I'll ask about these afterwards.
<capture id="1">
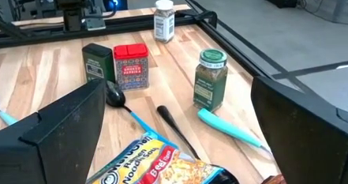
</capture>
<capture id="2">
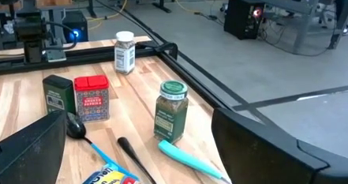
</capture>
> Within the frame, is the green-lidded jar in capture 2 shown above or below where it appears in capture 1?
Below.
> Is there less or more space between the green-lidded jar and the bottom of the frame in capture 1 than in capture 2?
More.
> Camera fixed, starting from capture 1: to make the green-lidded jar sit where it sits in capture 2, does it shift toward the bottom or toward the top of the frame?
Toward the bottom.
